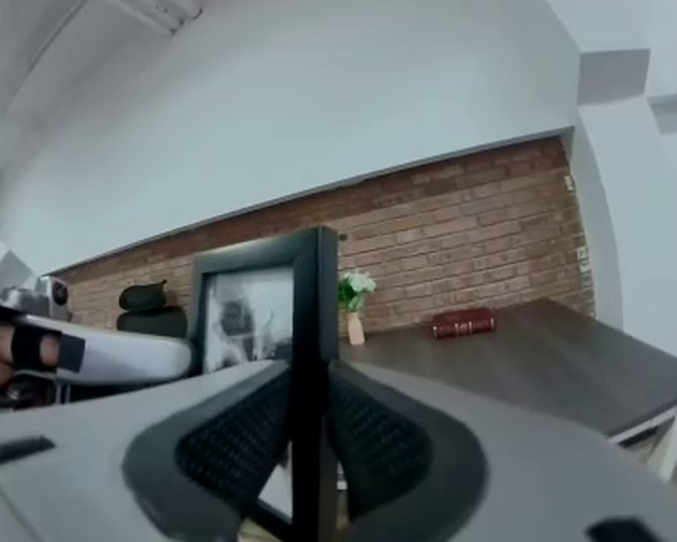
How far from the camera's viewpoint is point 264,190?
115.1 centimetres

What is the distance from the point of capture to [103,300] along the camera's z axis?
172.5cm

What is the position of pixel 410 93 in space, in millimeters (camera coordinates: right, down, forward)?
(309, -714, 959)

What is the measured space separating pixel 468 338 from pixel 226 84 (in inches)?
62.61

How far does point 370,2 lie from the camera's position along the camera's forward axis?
924 mm

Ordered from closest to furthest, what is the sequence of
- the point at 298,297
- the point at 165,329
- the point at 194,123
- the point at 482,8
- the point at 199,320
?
1. the point at 298,297
2. the point at 199,320
3. the point at 482,8
4. the point at 194,123
5. the point at 165,329

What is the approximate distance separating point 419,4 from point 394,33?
212 millimetres

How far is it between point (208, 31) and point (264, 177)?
106.0cm

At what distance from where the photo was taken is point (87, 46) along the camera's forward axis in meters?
1.167

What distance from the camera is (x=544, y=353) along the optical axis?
0.660 metres

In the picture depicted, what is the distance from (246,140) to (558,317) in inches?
57.97

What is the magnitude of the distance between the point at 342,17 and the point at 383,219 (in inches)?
39.32

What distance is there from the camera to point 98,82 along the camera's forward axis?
1.374 m

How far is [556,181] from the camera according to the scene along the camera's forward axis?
3.242 feet

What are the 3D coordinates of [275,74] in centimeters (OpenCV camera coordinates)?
(-29.1, -92.8, 107.3)

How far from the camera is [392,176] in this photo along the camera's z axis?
1.151 metres

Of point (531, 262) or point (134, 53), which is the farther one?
point (134, 53)

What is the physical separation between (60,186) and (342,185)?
2.440m

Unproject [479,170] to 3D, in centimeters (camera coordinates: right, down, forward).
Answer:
(61.4, -41.4, 106.2)

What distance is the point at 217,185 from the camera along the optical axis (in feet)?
3.954

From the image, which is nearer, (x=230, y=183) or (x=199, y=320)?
(x=199, y=320)

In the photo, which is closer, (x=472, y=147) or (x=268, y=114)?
(x=472, y=147)

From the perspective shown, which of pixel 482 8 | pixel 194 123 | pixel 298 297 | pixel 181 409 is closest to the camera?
pixel 181 409
